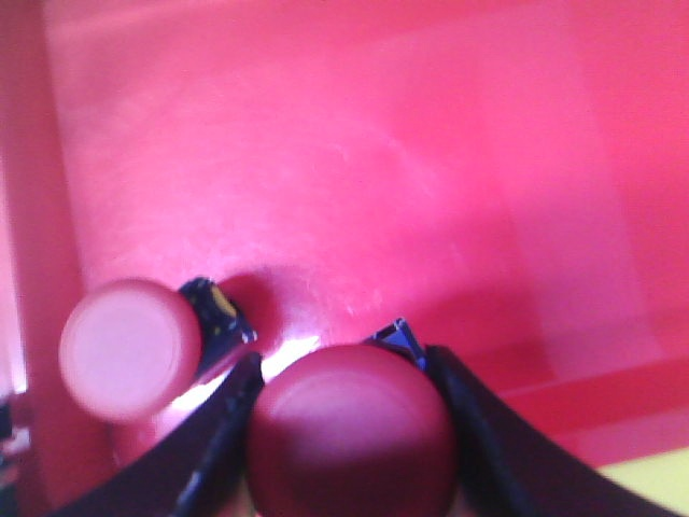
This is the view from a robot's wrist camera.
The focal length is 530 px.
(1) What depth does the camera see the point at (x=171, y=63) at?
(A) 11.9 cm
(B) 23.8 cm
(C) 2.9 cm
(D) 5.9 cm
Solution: B
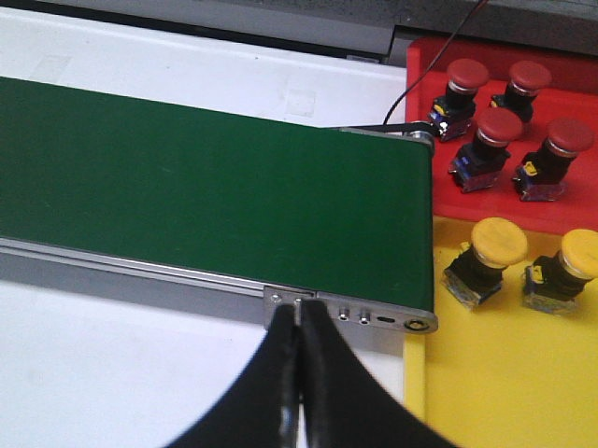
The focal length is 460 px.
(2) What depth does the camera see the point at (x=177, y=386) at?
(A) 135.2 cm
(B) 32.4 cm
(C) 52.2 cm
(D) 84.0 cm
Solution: B
